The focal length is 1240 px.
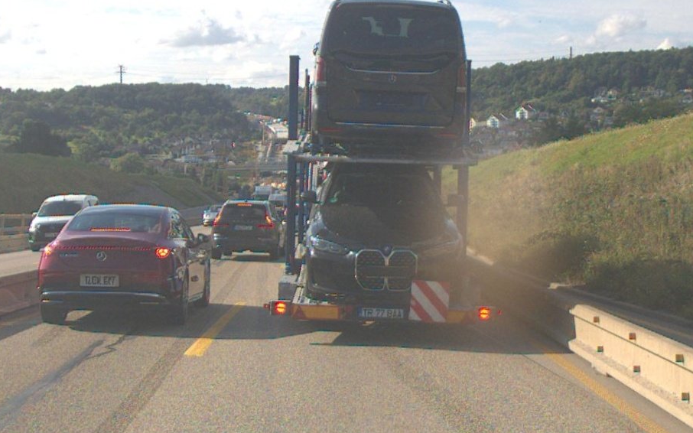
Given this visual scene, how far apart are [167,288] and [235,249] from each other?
1940cm

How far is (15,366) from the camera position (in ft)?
38.0

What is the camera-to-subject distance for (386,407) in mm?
9515

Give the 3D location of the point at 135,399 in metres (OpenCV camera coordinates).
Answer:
(-1.65, 1.36, 9.65)

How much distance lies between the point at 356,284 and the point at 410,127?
1855 millimetres

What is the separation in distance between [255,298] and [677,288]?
671 centimetres

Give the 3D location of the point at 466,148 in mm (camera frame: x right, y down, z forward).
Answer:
(1459, -785, 15010)

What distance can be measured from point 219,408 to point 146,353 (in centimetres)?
342

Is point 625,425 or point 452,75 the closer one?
point 625,425

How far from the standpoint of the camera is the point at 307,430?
849cm

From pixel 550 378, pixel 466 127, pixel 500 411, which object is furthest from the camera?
pixel 466 127

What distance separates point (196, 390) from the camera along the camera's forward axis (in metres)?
10.2

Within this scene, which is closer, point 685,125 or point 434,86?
point 434,86

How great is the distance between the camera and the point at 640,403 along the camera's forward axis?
9803 millimetres

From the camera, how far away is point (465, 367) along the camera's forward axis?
1175cm

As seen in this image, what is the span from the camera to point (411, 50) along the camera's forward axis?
14.1 metres

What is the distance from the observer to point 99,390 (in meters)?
10.1

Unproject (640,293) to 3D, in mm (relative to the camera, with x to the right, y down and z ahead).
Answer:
(4551, 1128, 19088)

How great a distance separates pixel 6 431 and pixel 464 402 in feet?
11.6

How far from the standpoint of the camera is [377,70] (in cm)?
1415

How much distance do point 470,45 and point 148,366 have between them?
5.09m

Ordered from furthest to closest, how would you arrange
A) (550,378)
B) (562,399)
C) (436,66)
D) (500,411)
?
1. (436,66)
2. (550,378)
3. (562,399)
4. (500,411)

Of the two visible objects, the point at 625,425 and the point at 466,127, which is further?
the point at 466,127
